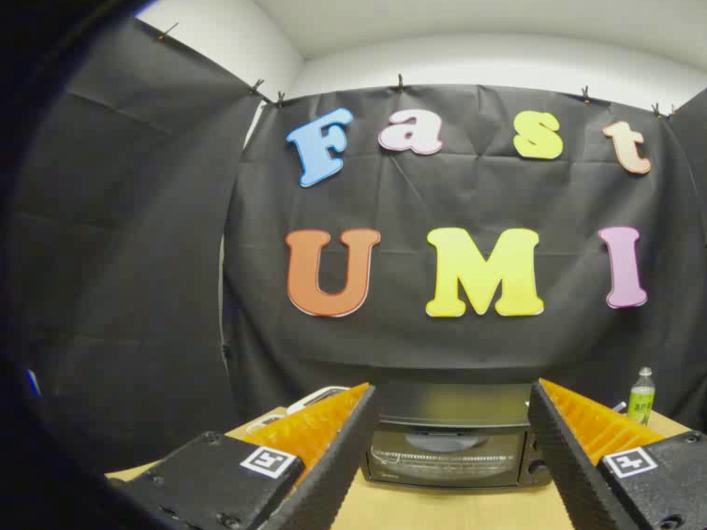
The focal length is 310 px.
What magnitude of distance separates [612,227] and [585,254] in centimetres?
15.7

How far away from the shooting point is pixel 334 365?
83.7 centimetres

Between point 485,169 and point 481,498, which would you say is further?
point 485,169

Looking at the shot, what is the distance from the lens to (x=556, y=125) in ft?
2.76

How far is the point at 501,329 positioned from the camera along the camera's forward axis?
0.74 metres

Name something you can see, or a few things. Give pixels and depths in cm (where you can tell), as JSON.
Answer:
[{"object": "toaster oven", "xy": [453, 437], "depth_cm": 35.8}, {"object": "wooden bench", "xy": [449, 525]}, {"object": "small bottle", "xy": [642, 395], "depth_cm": 36.4}]

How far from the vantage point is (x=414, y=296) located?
84.1cm

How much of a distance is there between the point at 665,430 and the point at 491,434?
529 millimetres

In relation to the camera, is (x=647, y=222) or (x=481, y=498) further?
(x=647, y=222)

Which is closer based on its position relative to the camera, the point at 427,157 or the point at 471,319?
the point at 471,319

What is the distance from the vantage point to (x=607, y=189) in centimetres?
73.1

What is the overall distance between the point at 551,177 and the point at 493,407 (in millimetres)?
845

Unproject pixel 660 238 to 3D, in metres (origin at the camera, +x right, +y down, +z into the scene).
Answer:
(0.984, -0.123, 0.626)

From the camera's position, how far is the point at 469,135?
94.0 centimetres

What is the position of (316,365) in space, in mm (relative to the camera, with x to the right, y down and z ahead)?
(-126, 329, 857)

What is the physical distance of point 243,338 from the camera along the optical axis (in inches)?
38.32

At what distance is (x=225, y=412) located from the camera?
2.877ft

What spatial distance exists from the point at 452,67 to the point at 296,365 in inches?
60.56
